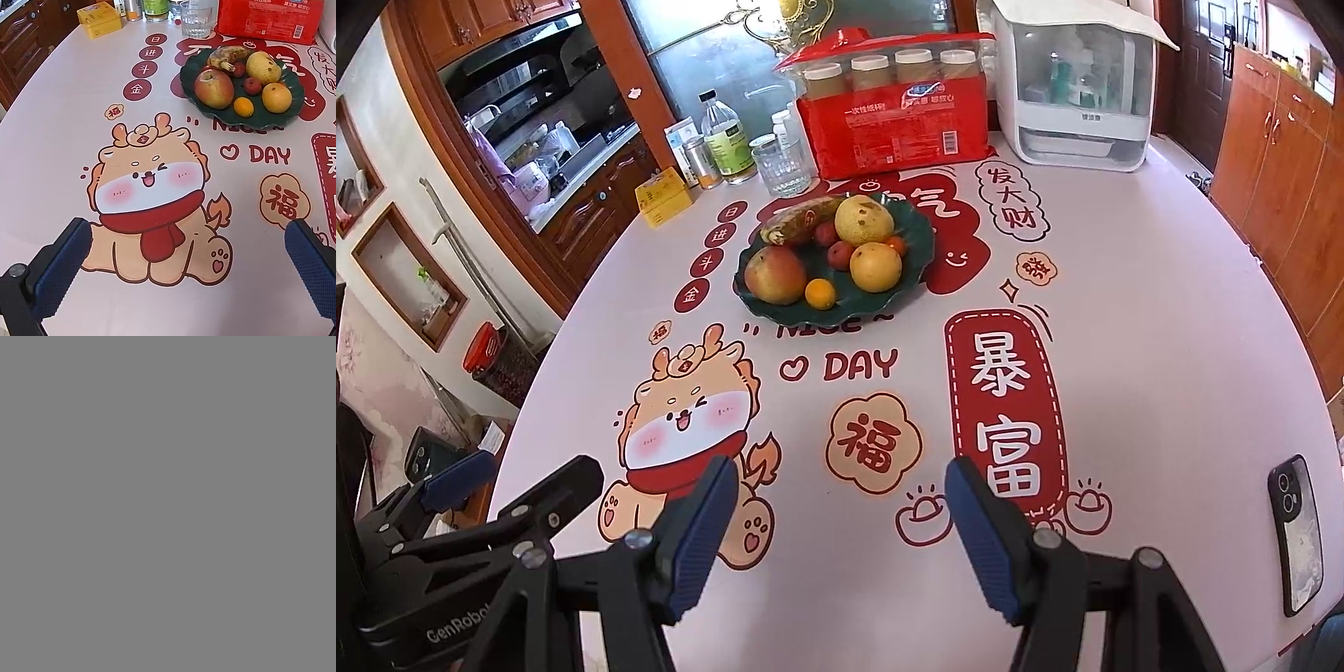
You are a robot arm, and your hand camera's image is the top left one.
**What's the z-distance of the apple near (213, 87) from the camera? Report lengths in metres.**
approx. 0.363 metres

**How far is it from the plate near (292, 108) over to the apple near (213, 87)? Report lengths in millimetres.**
approx. 150 millimetres

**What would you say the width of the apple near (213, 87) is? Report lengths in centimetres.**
approx. 6.9 centimetres

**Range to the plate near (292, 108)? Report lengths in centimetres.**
approx. 39.0 centimetres

